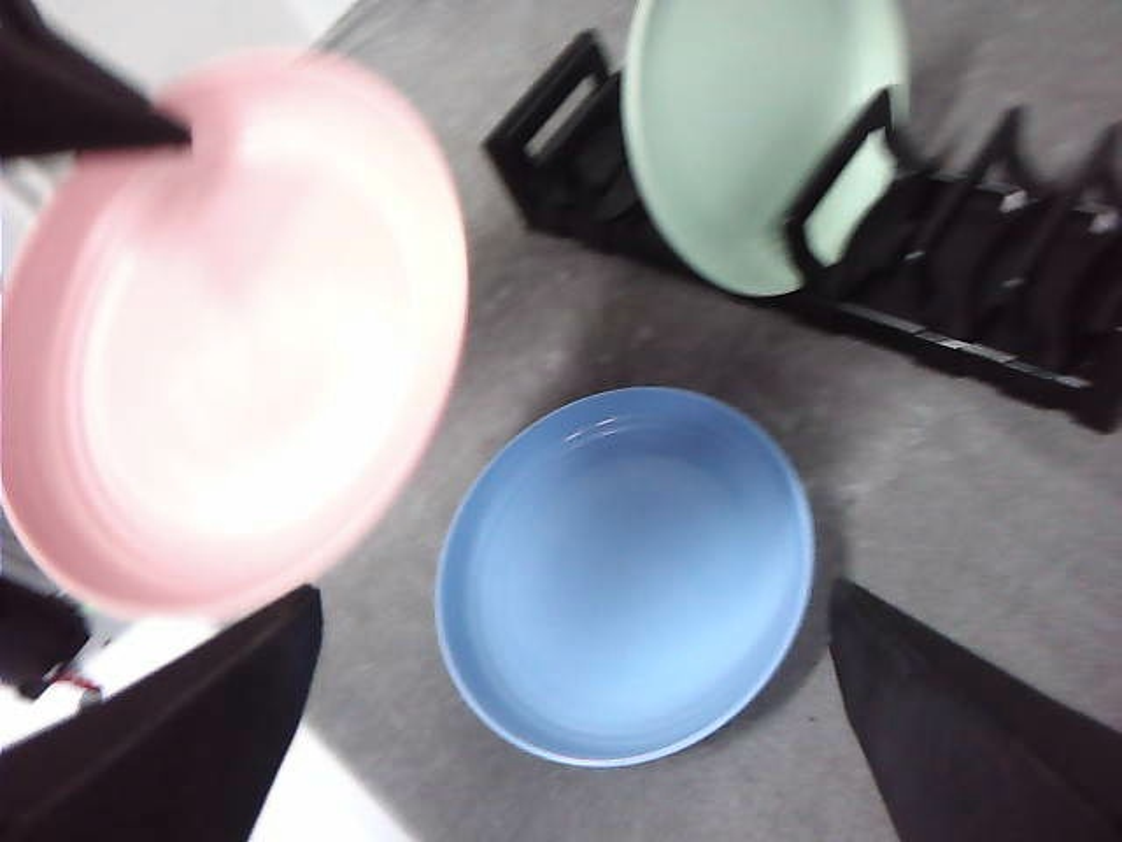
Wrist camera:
Can you estimate how wide the shallow round blue plate at column 623, row 570 actually is? I need it in cm. Digits only. -> 19.6
The shallow round blue plate at column 623, row 570 and the pink plate at column 228, row 332: distance? I need it in cm. Digits only. -> 22.3
From the camera's point of view, which is nearer: the shallow round blue plate at column 623, row 570 or the pink plate at column 228, row 332? -> pink plate
